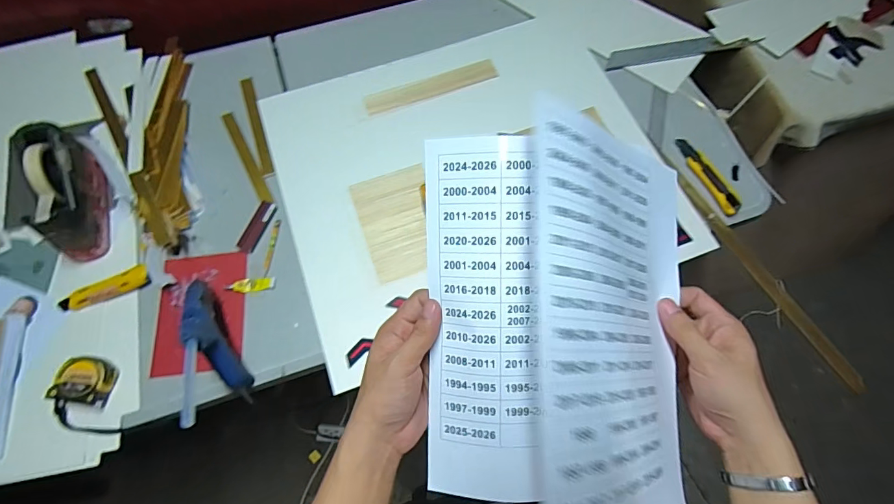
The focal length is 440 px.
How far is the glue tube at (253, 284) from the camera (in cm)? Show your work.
Endpoints: (225, 288), (274, 285)
True size ≈ 8.1 cm
Apparent size = sqrt((274 - 225)^2 + (288 - 285)^2) = 49 px
Distance from the camera = focal length * true size / apparent size = 440 * 8.1 / 49 = 72.7 cm
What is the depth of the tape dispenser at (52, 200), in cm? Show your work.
Endpoints: (62, 127), (63, 254)
True size ≈ 20.5 cm
Apparent size = sqrt((63 - 62)^2 + (254 - 127)^2) = 127 px
Distance from the camera = focal length * true size / apparent size = 440 * 20.5 / 127 = 71.0 cm
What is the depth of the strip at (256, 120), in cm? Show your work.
Endpoints: (245, 78), (268, 175)
True size ≈ 18.9 cm
Apparent size = sqrt((268 - 245)^2 + (175 - 78)^2) = 100 px
Distance from the camera = focal length * true size / apparent size = 440 * 18.9 / 100 = 83.2 cm
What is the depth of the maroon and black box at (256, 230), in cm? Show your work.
Endpoints: (271, 202), (241, 252)
True size ≈ 10.0 cm
Apparent size = sqrt((271 - 241)^2 + (252 - 202)^2) = 58 px
Distance from the camera = focal length * true size / apparent size = 440 * 10.0 / 58 = 75.9 cm
